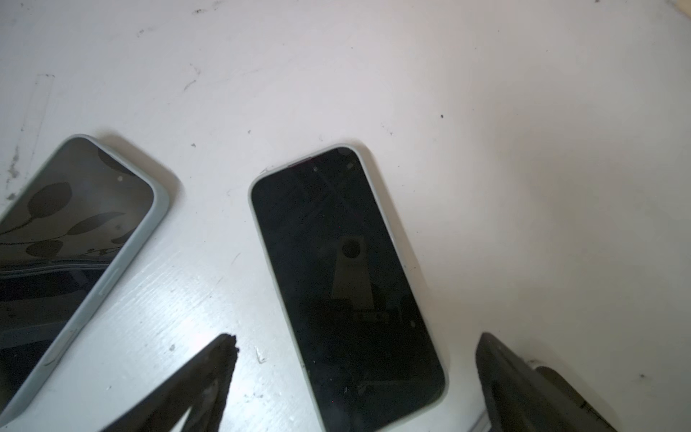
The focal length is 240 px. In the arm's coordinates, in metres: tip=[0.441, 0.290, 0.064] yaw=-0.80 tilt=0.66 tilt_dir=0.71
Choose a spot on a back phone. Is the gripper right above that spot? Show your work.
Back phone: pixel (347, 284)
Where the gripper would land: (347, 320)
Error right in the image ≈ 0.000 m
Error up in the image ≈ 0.018 m
Image right, in the arm's axes = (cos(yaw), sin(yaw)) = (cos(-0.80), sin(-0.80)) = (0.697, -0.717)
Image up, in the arm's axes = (-sin(yaw), cos(yaw)) = (0.717, 0.697)
Move = error right * image right + error up * image up = 0.000 * (0.697, -0.717) + 0.018 * (0.717, 0.697) = (0.013, 0.013) m
Target = tip + move = (0.441, 0.290) + (0.013, 0.013) = (0.454, 0.303) m
Distance to move = sqrt(0.013^2 + 0.013^2) = 0.018 m
Lined up (within 0.02 m)? 0.018 < 0.02, so yes
